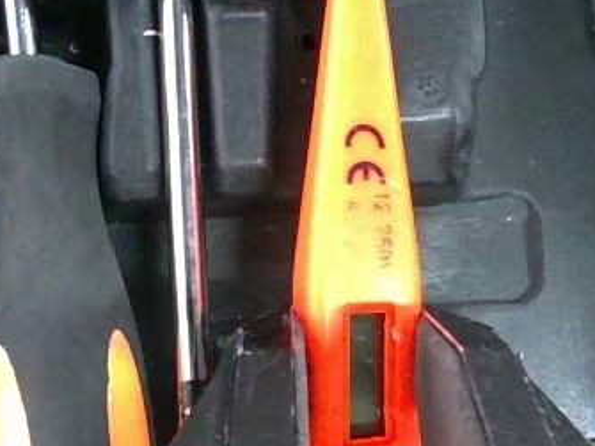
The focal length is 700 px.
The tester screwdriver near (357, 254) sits 9.2cm from the camera.
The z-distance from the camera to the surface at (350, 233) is 9.3cm.
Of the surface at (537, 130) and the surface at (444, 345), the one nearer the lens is the surface at (444, 345).
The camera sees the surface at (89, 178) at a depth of 10.3cm.
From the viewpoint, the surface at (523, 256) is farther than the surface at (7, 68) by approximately 2.7cm.
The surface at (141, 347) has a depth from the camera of 10.7cm.
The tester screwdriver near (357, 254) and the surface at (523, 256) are 4.6cm apart.
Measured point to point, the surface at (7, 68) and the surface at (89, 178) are 1.8cm apart.
